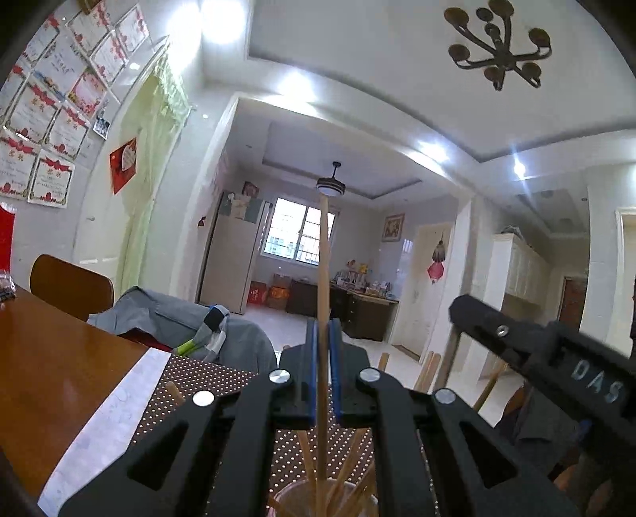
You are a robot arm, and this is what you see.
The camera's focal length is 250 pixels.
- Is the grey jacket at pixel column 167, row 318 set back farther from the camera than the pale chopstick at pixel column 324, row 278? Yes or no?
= Yes.
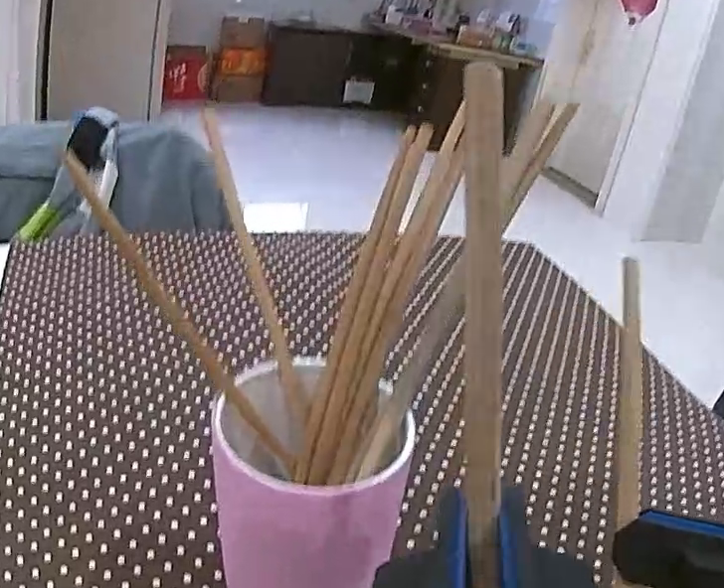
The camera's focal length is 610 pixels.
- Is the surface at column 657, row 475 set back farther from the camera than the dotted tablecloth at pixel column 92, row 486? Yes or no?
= Yes.
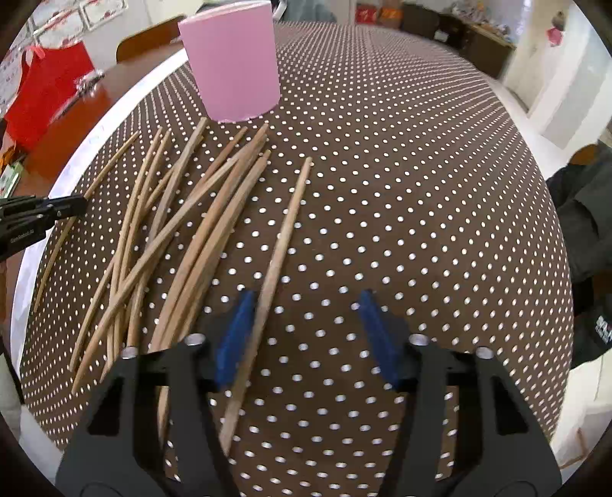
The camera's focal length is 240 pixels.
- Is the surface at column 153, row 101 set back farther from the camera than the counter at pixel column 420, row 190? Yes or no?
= Yes.
